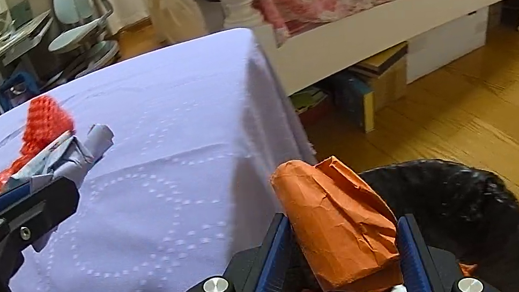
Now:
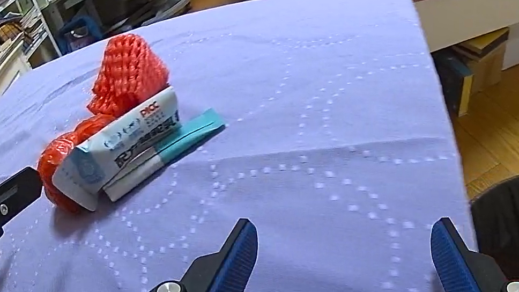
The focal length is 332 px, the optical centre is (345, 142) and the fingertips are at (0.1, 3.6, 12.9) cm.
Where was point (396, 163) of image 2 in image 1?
[190, 164]
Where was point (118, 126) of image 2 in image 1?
[36, 160]
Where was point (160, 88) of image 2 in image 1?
[62, 133]
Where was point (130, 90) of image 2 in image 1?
[45, 136]
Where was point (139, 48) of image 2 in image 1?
[50, 105]
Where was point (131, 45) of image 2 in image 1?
[44, 103]
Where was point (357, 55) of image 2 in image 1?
[192, 93]
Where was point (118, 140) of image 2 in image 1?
[36, 170]
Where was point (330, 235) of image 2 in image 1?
[144, 214]
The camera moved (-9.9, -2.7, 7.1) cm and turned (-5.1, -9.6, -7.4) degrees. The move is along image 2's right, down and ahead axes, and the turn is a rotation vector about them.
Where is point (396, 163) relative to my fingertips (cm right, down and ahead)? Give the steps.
Match in image 1: (190, 164)
Lens distortion: too large to triangulate
Depth ≈ 16.6 cm
Right of the camera = (x − centre x) × depth / focal length = (396 − 345) × 16.6 / 332 = 2.6 cm
Down from the camera = (y − centre y) × depth / focal length = (163 − 142) × 16.6 / 332 = 1.1 cm
From the fingertips = (right, down, depth) − fingertips = (2.6, 1.1, 16.6) − (0.1, 3.6, 12.9) = (2.5, -2.5, 3.7) cm
Between the fingers? no
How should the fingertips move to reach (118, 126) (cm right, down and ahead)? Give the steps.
Match in image 1: (36, 160)
Lens distortion: too large to triangulate
Depth ≈ 16.8 cm
Right of the camera ≈ -13.9 cm
Down from the camera ≈ -1.0 cm
From the fingertips = (right, down, depth) − fingertips = (-13.9, -1.0, 16.8) − (0.1, 3.6, 12.9) = (-14.0, -4.6, 3.9) cm
Between the fingers? no
